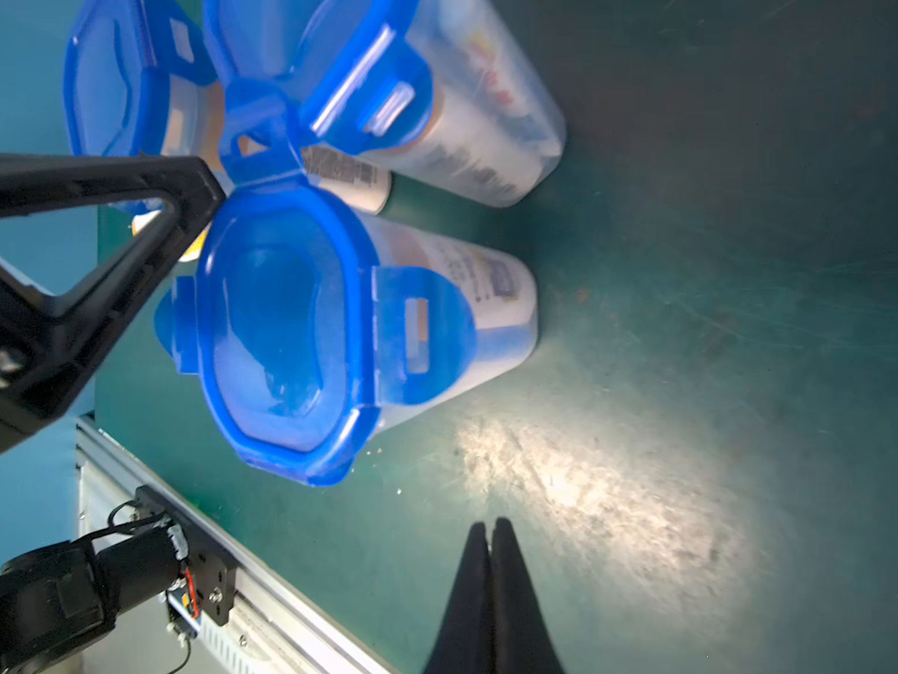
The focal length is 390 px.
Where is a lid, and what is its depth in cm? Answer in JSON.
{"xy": [325, 74], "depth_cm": 10.5}
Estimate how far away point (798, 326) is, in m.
0.175
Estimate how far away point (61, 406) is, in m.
0.108
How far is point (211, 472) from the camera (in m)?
0.416
